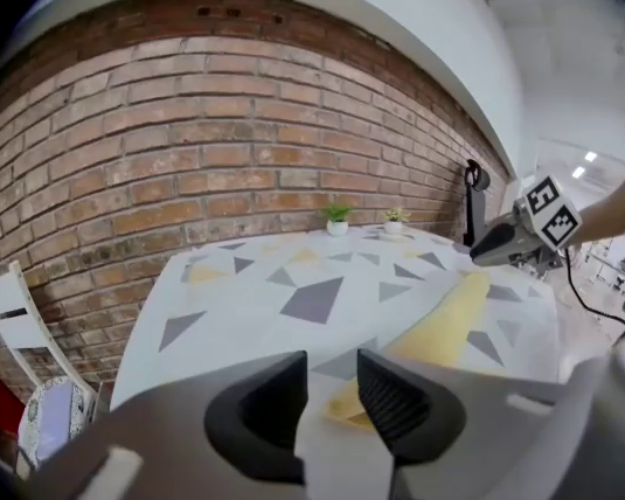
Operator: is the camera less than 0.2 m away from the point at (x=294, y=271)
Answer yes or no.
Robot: No
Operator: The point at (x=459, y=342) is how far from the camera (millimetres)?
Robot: 142 mm
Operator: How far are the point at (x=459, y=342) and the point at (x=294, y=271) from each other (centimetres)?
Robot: 27 cm
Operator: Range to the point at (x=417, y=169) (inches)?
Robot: 26 in
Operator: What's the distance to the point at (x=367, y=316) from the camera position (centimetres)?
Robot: 20 cm
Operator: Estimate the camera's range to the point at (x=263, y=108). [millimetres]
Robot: 373 mm
